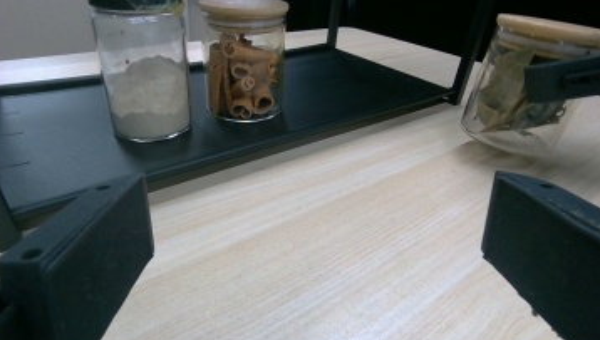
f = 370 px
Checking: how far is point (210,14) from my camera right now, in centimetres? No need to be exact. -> 28cm.
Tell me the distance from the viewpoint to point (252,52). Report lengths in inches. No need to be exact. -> 12in.
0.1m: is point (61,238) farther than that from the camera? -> No.
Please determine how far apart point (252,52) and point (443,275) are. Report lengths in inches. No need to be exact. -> 8in.
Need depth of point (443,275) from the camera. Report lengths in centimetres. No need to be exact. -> 19cm.
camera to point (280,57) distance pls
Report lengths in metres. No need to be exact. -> 0.32m.
